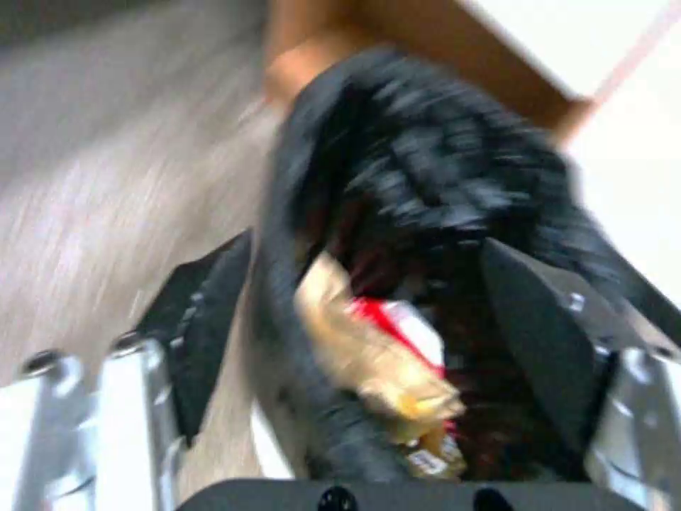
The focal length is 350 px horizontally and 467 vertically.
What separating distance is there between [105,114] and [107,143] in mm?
38

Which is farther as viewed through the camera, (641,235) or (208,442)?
(641,235)

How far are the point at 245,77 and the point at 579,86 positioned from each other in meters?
0.47

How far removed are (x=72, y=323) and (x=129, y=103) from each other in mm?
245

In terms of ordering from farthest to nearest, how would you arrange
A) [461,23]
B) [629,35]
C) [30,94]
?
[461,23] > [30,94] > [629,35]

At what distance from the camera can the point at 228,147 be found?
1.652ft

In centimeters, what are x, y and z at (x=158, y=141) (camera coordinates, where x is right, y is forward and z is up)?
(-24.4, 46.4, 11.5)

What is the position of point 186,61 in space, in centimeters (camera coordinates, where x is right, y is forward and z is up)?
(-24.0, 54.0, 22.9)

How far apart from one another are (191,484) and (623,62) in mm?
497

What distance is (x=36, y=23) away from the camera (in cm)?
47.0

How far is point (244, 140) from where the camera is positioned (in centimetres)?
51.8

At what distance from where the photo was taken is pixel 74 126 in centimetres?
43.1

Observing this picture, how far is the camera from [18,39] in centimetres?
45.1

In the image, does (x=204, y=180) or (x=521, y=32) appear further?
(x=204, y=180)

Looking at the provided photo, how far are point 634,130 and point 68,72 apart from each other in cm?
88.4

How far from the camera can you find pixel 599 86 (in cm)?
32.6

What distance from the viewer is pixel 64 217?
0.38 metres

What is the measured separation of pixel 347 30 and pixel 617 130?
49.6 centimetres

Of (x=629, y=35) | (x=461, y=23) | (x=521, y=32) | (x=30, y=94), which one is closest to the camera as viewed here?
(x=629, y=35)

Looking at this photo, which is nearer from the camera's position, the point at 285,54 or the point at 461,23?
the point at 285,54

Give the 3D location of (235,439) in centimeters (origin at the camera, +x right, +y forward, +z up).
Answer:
(-10.7, 35.6, -14.3)

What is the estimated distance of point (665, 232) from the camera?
62.4 cm

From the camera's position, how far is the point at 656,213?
62.1 cm
